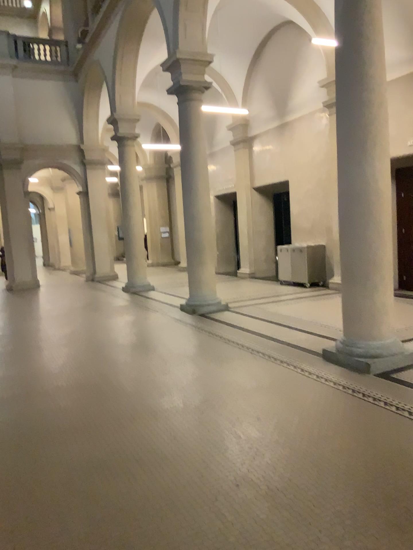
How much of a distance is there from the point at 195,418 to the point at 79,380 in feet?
5.42

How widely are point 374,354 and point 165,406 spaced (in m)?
2.23

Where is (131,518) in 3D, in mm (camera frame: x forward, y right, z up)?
(2520, -410, -1372)

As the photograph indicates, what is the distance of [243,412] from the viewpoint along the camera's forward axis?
12.6ft

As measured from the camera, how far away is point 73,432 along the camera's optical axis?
144 inches

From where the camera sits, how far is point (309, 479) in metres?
2.79

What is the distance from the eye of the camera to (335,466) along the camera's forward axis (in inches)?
115

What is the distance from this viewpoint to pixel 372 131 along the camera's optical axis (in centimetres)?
470

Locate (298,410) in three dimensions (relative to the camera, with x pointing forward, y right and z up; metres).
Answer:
(3.81, 0.78, -1.18)

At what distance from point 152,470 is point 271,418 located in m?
1.11

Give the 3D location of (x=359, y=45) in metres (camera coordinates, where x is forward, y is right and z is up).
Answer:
(4.60, 1.54, 2.25)

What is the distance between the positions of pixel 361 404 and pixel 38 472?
2.58m

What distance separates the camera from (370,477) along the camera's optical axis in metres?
2.78

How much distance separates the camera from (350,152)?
472 centimetres

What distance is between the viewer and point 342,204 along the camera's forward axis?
15.9 feet

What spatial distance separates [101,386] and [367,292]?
9.63 feet

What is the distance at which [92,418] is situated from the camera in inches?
152
